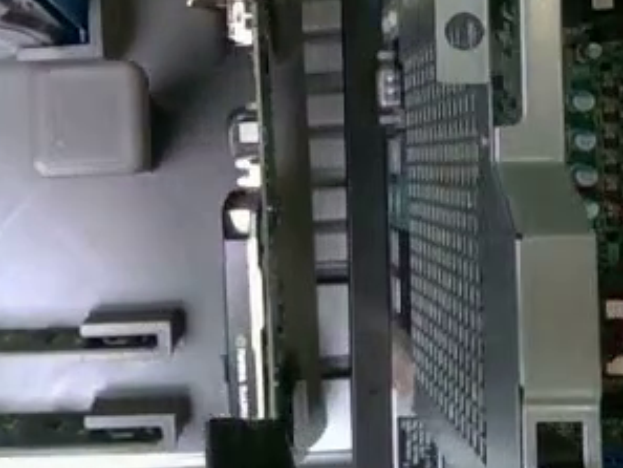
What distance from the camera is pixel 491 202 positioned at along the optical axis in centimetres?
20.2

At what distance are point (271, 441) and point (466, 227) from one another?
0.102 meters

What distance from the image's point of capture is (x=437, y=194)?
0.258 meters

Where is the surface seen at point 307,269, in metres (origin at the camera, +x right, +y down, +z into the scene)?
(-0.003, 0.014, 0.352)

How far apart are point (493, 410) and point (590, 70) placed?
18.2cm

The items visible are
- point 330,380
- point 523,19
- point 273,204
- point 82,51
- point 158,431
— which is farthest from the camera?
point 330,380

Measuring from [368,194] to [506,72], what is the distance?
138 millimetres

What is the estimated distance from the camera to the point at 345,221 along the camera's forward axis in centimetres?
35.2

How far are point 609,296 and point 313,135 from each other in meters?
0.129

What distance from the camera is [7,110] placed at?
1.074ft

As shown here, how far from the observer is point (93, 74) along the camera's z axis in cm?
19.6

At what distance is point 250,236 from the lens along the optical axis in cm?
26.5

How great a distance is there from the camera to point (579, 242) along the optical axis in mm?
186

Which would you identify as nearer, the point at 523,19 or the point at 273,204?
the point at 523,19

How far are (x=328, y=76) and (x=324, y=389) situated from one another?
0.131 meters

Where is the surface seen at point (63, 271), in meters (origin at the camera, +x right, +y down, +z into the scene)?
(-0.102, 0.016, 0.335)

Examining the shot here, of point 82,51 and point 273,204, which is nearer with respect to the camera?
point 273,204

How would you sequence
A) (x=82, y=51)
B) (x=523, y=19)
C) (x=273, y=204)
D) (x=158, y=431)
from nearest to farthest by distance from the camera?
(x=523, y=19) < (x=273, y=204) < (x=82, y=51) < (x=158, y=431)

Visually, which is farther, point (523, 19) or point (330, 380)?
point (330, 380)

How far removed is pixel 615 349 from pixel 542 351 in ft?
0.542

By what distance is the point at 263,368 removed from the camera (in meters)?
0.271

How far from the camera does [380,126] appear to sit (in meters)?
0.328

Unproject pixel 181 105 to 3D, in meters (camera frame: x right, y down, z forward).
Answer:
(-0.053, -0.053, 0.334)
